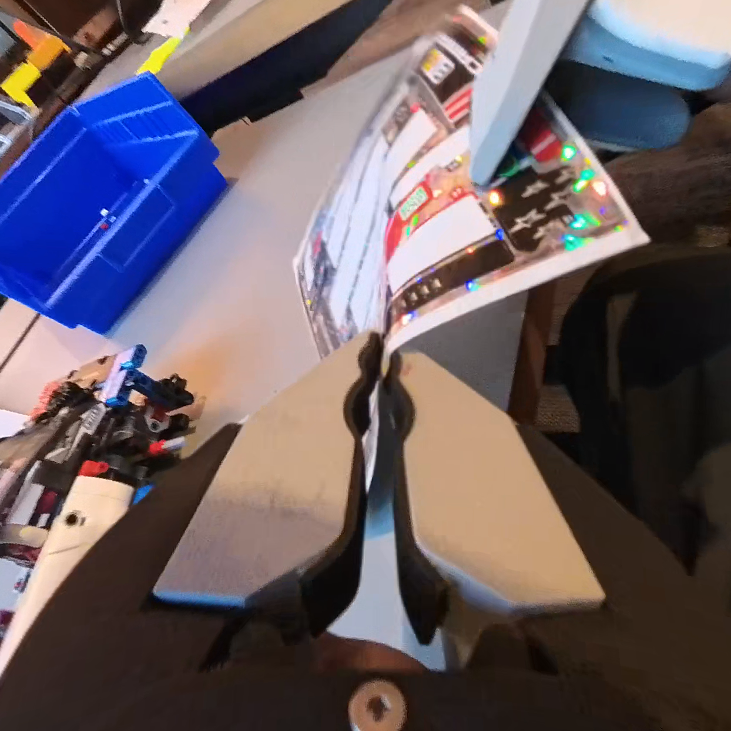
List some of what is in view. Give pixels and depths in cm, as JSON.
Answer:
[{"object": "shiny holographic sticker sheet", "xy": [435, 239], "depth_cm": 14.4}, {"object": "grey table", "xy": [240, 306], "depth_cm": 32.9}, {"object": "blue bin", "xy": [87, 214], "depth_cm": 62.5}, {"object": "partly built lego car", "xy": [111, 434], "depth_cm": 24.3}]

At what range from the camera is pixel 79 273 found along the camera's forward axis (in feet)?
1.287

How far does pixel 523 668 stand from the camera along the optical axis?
0.181 ft

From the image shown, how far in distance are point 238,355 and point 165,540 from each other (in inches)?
9.11

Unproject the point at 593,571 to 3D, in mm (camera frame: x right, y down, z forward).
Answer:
(33, 30, 66)

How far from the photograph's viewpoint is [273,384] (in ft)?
0.863

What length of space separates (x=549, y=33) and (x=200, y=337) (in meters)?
0.279

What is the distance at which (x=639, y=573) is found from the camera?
65 millimetres

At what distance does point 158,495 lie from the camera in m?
0.080

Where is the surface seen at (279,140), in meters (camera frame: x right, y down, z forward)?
(-0.080, -0.210, 0.457)

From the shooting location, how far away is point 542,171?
125mm

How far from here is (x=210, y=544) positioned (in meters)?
0.072

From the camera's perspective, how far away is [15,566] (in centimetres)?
30.6

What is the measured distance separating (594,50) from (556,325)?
2.334 ft
